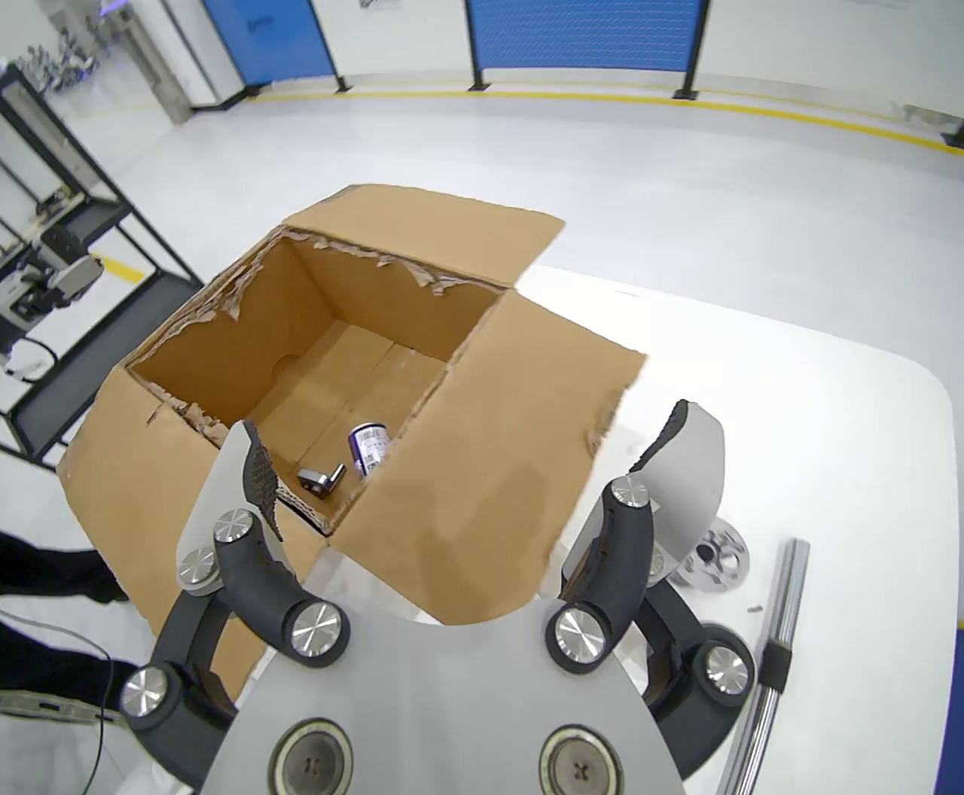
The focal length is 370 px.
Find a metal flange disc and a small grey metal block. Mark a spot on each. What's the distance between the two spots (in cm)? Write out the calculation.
Metal flange disc: pixel (715, 558), depth ≈ 26.8 cm
Small grey metal block: pixel (320, 480), depth ≈ 39.0 cm
Gap in the image plane ≈ 34.7 cm
Depth gap = 39.0 - 26.8 = 12.2 cm
Distance = √(gap in the image plane² + depth gap²) = √(34.7² + 12.2²) = 36.8 cm
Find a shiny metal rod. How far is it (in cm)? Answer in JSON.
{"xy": [784, 608], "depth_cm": 27.2}
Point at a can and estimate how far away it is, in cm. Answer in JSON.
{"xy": [367, 449], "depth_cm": 36.8}
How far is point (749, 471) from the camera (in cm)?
33.7
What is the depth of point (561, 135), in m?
2.00
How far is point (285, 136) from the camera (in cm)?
277.4
